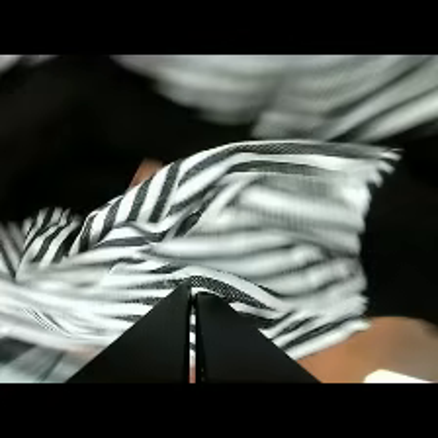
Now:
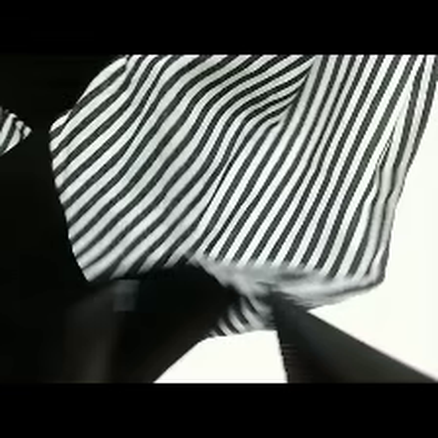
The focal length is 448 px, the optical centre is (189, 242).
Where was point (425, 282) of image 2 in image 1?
out of view
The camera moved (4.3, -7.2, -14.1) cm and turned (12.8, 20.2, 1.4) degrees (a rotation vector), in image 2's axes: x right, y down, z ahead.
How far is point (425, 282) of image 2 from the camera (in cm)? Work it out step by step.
In image 1: out of view, so can't triangulate
Estimated depth ≈ 31.7 cm
